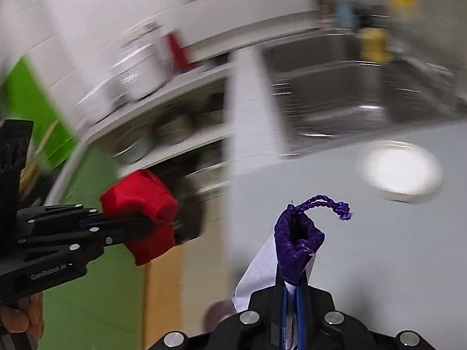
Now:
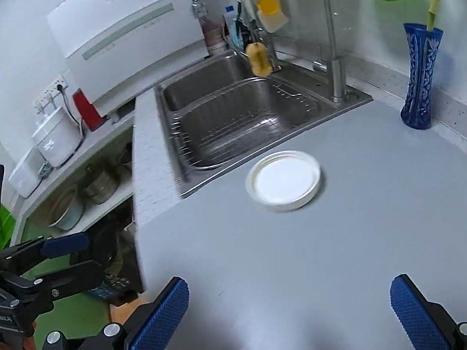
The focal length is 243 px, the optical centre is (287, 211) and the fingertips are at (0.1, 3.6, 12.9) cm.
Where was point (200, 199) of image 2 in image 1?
[305, 164]
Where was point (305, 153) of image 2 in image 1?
[424, 149]
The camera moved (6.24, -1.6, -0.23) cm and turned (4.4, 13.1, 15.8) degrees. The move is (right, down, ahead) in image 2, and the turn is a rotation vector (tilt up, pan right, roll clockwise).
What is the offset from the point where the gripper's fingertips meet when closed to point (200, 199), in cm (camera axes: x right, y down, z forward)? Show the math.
Match in image 1: (305, 164)
Lens distortion: too large to triangulate
Depth ≈ 34.7 cm
Right of the camera ≈ -13.0 cm
Down from the camera ≈ -1.8 cm
From the fingertips = (right, down, depth) - fingertips = (-13.0, -1.8, 34.7) - (0.1, 3.6, 12.9) = (-13.1, -5.4, 21.8) cm
Is that point where the fingertips would close? no
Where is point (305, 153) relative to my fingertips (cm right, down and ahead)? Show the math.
Match in image 1: (424, 149)
Lens distortion: too large to triangulate
Depth ≈ 33.4 cm
Right of the camera ≈ 2.5 cm
Down from the camera ≈ -8.2 cm
From the fingertips = (right, down, depth) - fingertips = (2.5, -8.2, 33.4) - (0.1, 3.6, 12.9) = (2.4, -11.8, 20.5) cm
Is that point where the fingertips would close? no
